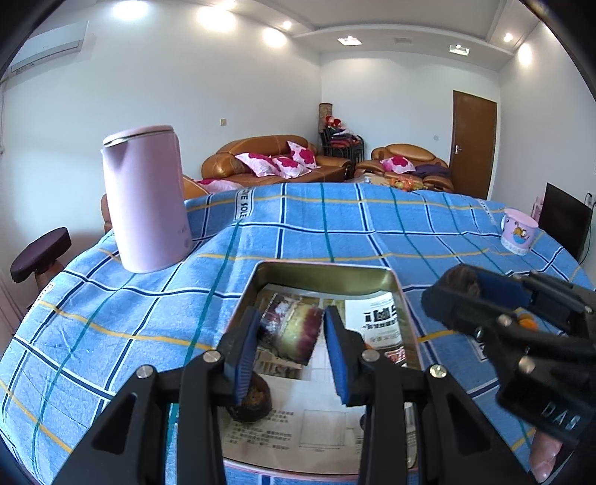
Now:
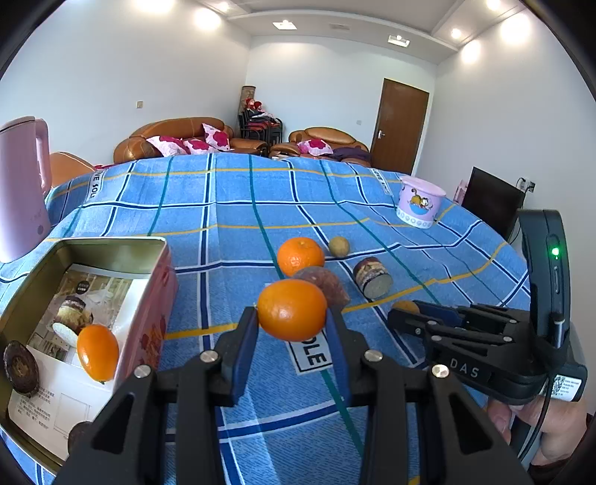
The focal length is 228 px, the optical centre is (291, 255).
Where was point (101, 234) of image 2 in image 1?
[277, 255]
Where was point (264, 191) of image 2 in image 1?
[409, 222]
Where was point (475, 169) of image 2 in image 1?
[549, 185]
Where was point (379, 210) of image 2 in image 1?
[490, 240]
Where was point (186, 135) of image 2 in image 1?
[273, 153]
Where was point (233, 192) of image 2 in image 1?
[386, 223]
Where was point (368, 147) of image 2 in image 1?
[447, 163]
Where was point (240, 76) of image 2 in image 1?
[314, 93]
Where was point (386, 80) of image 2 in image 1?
[455, 92]
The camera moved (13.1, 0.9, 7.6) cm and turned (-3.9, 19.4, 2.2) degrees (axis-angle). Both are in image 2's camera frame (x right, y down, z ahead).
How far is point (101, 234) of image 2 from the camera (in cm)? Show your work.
In image 1: (277, 255)
Lens distortion: too large to triangulate
Depth ~ 23.4 cm
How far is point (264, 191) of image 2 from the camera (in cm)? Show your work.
In image 1: (409, 222)
Lens distortion: too large to triangulate
Depth ~ 38.2 cm
